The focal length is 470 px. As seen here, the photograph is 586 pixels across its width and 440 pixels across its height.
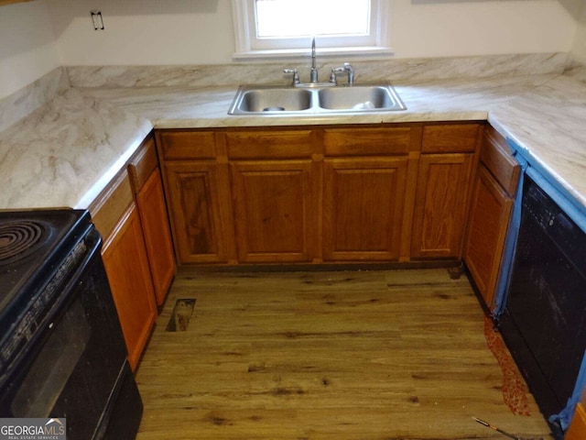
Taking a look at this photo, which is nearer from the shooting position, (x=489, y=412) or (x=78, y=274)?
(x=78, y=274)

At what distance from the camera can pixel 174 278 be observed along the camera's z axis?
261 cm

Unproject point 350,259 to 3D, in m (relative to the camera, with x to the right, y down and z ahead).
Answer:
(0.31, 0.21, 2.53)

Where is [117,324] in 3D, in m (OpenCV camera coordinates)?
(-0.58, 0.34, 1.55)

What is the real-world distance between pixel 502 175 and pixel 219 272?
1.52 m

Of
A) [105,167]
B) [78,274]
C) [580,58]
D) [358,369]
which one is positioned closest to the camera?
[78,274]

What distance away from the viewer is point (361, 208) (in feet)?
7.79

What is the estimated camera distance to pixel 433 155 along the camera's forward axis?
88.0 inches

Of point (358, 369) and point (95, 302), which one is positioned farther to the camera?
point (358, 369)

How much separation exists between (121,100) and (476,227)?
6.18 feet

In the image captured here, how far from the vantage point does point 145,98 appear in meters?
2.43

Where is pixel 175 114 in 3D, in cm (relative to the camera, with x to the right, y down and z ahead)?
(-54, -49, 219)

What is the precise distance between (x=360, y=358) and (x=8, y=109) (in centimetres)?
188

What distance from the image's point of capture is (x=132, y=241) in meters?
1.90

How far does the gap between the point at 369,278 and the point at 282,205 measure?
636 millimetres

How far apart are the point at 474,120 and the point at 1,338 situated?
1.96 meters

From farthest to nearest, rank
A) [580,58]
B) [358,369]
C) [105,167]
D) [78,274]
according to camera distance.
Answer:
[580,58]
[358,369]
[105,167]
[78,274]

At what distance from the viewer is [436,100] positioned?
2.27 metres

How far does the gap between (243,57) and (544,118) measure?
1.52m

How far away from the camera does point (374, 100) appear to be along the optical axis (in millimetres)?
2576

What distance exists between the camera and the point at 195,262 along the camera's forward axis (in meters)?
2.54

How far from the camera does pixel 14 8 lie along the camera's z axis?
2.15 meters

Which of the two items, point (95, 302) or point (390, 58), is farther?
point (390, 58)
